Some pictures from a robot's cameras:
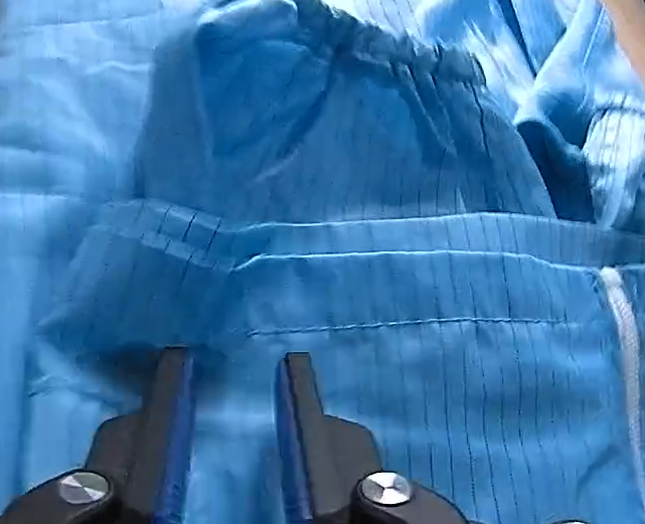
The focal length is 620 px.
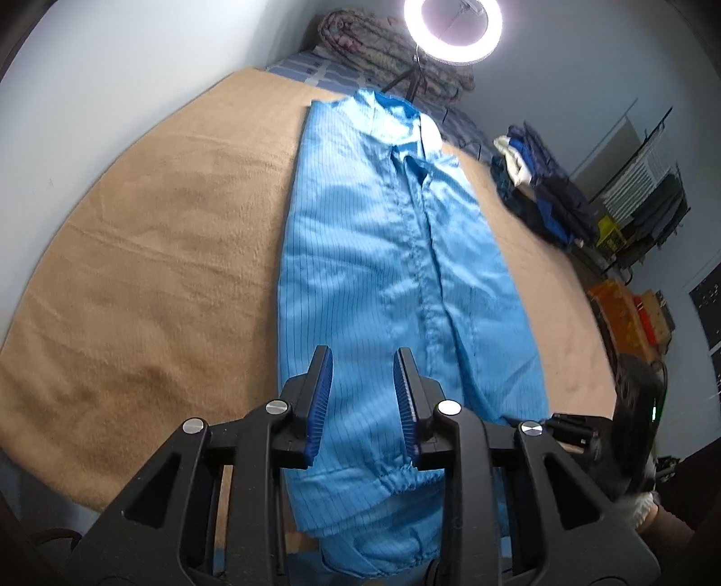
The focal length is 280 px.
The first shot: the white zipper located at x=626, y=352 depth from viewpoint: 0.168 meters
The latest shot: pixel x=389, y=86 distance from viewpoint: 0.597 meters
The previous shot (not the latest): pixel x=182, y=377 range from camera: 0.106 meters
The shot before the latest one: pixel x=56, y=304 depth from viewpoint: 0.113 meters
